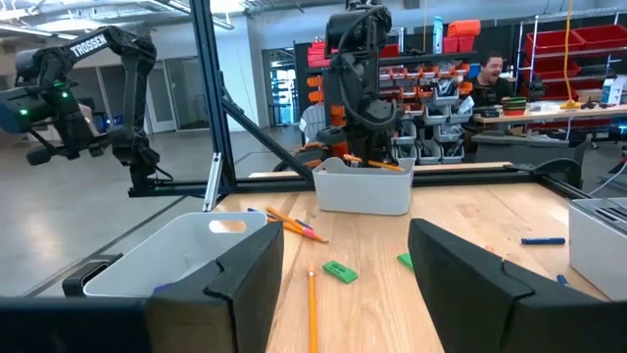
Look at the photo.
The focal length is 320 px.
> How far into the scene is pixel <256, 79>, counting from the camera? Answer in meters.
Around 4.89 m.
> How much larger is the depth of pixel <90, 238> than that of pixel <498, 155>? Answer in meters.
Around 0.70 m.
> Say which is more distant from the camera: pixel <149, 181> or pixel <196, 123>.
Pixel <196, 123>.
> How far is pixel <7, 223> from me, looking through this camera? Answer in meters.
Around 3.09 m.
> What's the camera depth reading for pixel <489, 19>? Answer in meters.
Around 3.75 m.
